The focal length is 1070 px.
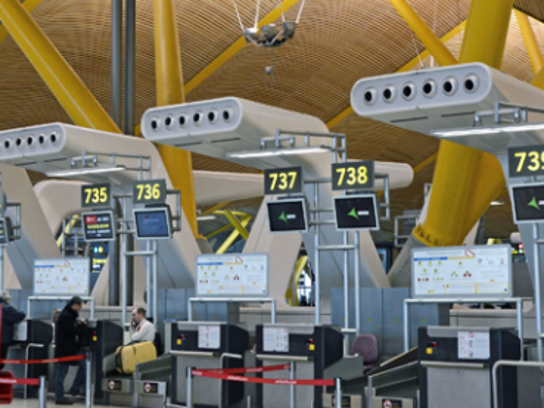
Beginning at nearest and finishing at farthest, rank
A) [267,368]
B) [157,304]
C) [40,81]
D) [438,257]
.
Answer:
[267,368] → [438,257] → [157,304] → [40,81]

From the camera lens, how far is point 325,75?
39811 mm

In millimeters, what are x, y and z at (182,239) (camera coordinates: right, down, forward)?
(-1570, 617, 18609)

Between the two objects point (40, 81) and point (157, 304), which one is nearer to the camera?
point (157, 304)

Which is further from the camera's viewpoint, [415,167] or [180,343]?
[415,167]

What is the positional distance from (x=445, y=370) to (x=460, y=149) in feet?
19.3

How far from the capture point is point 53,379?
52.2 ft

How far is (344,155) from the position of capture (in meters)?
14.2

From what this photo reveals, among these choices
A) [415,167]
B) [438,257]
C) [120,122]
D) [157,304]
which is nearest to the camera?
[438,257]

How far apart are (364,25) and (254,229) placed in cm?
1977

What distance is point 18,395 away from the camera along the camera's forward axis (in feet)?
53.5

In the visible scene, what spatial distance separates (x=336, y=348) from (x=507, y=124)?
3.51 metres

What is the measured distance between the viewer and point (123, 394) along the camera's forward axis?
1504 cm

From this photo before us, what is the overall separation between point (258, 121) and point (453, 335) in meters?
3.79

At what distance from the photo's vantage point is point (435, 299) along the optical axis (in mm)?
13433

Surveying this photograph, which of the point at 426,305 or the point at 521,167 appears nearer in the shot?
the point at 521,167

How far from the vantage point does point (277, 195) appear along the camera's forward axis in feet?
48.3

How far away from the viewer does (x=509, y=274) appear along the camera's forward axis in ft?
42.2

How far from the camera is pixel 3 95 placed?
113ft

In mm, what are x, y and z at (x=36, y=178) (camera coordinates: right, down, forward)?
(-10018, -1061, 44906)

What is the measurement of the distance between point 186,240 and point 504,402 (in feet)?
28.2

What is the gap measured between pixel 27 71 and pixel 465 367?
25.2 m

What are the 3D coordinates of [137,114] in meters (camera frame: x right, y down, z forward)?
(-4.93, -3.31, 39.05)
